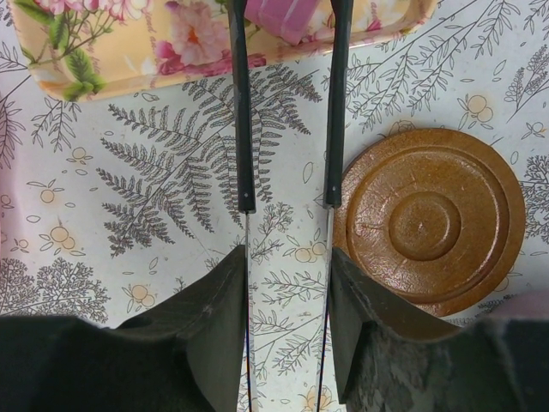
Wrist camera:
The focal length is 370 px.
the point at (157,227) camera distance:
22.6 centimetres.
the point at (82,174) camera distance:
22.4 centimetres.
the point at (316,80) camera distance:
20.4 centimetres.
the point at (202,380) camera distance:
6.7 centimetres.
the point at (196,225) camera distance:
22.4 centimetres.
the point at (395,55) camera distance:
19.8 centimetres.
